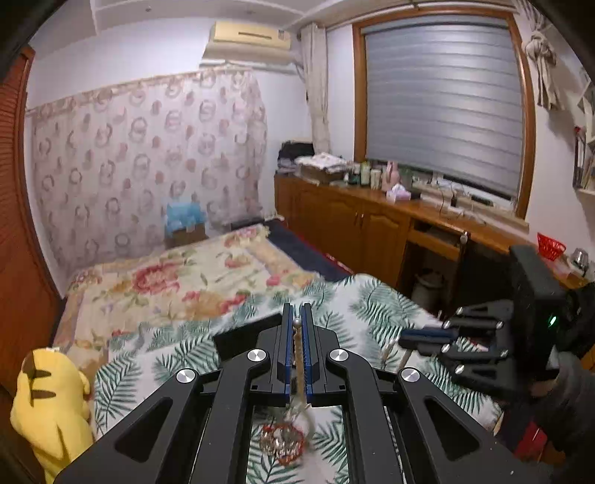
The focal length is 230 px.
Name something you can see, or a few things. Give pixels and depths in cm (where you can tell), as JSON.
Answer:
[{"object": "yellow plush toy", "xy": [48, 406]}, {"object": "wall air conditioner", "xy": [249, 35]}, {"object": "grey window blind", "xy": [442, 100]}, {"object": "floral bedspread", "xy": [178, 275], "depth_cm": 106.3}, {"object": "wooden cabinet", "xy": [353, 223], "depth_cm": 162.8}, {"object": "black box", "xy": [245, 337], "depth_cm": 36.2}]

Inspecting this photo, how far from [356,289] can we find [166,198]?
1.89 m

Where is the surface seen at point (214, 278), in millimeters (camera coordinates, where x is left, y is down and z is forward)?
(404, 120, 1065)

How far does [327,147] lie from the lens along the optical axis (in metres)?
2.07

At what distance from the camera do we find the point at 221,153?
1885 millimetres

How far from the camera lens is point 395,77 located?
1.34m

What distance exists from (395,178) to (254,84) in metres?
1.59

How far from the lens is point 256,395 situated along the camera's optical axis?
67 mm

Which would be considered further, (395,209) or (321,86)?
(321,86)

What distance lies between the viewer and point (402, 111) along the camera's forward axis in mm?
1431

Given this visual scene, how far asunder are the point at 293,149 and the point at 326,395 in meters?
2.28

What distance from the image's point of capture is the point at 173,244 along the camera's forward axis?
1.76 m

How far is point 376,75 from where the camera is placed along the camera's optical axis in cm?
145.1

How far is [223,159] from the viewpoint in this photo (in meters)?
1.92

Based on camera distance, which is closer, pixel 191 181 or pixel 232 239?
pixel 232 239

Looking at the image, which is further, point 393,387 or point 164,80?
point 164,80

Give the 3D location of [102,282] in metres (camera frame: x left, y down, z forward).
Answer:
(1.064, 0.154, 0.901)

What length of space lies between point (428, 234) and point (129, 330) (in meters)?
1.60
